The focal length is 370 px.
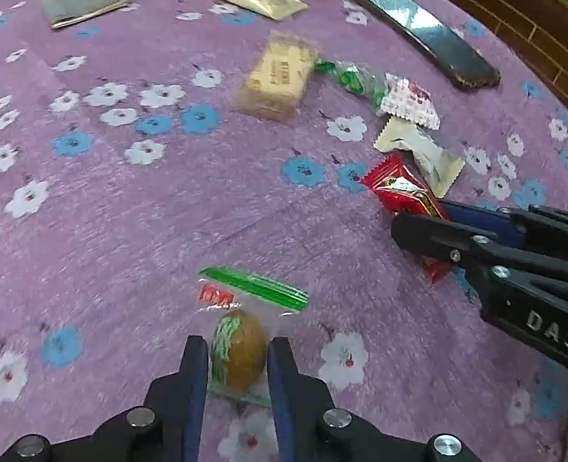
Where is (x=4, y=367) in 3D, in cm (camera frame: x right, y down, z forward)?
(-11.7, 5.7, 11.3)

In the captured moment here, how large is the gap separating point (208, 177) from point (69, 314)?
9.4 cm

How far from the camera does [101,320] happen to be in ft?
0.44

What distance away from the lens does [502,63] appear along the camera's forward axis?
12.37 inches

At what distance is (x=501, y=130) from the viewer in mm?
253

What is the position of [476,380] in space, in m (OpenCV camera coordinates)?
(0.094, 0.068, 0.147)

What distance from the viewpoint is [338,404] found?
0.438 ft

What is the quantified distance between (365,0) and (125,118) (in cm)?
27.5

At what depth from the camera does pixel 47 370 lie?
0.12 m

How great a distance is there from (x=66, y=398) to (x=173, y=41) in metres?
0.25

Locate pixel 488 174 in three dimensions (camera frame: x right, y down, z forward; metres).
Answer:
(0.142, -0.040, 0.221)

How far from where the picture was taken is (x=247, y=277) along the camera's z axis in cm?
15.3

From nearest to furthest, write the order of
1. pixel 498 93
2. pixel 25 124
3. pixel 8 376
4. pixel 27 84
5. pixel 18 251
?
1. pixel 8 376
2. pixel 18 251
3. pixel 25 124
4. pixel 27 84
5. pixel 498 93

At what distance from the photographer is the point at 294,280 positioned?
0.16 metres

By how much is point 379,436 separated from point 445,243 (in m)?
0.10

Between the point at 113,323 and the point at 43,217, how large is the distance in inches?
2.72

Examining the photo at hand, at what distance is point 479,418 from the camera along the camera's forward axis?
0.448 ft

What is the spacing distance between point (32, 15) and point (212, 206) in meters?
0.32

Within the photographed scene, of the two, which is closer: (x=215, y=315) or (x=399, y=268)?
(x=215, y=315)

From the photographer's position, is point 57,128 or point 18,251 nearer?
point 18,251

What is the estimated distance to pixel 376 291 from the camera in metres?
0.16

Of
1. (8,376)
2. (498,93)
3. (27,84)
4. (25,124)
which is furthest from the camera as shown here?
(498,93)

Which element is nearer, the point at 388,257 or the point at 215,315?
the point at 215,315
